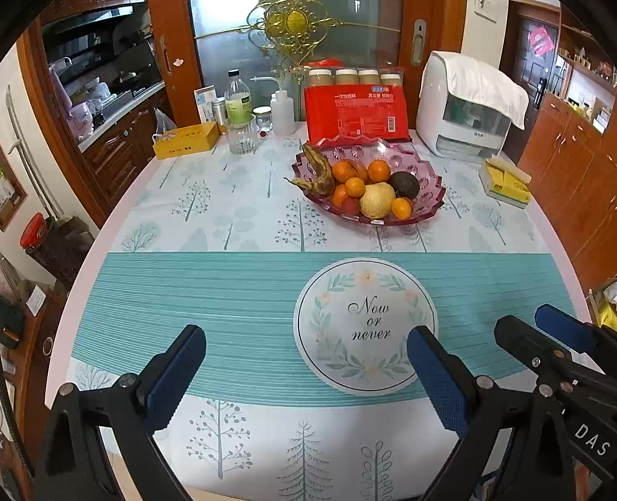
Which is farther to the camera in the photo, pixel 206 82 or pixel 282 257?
pixel 206 82

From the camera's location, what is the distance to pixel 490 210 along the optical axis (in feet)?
1.53

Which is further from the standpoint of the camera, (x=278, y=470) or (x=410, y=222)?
(x=410, y=222)

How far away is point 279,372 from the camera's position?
0.924ft

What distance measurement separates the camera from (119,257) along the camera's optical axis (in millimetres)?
392

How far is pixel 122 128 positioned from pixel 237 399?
1712 millimetres

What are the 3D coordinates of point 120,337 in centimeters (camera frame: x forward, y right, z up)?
(29.6, -29.5, -13.4)

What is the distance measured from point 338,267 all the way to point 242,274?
145 millimetres

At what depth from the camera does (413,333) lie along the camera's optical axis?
4.15 inches

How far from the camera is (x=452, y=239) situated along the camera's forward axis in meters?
0.41

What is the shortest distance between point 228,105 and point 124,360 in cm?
64.8

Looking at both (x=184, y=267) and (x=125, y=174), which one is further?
(x=125, y=174)

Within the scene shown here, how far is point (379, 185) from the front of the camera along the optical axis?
0.40 m

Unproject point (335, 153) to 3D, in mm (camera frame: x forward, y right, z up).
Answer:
(500, 57, 205)

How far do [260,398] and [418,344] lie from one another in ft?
0.78

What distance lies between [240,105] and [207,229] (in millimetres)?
390

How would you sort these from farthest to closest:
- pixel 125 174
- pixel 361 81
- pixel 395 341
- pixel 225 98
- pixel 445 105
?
pixel 125 174 → pixel 225 98 → pixel 361 81 → pixel 445 105 → pixel 395 341

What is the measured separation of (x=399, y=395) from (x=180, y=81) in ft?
3.08

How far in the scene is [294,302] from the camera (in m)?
0.34

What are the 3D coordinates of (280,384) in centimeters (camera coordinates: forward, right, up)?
(27.2, -3.4, -16.2)

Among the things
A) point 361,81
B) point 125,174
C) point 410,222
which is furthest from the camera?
point 125,174

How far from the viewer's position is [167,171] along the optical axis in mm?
563

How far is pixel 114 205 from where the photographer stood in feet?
3.81
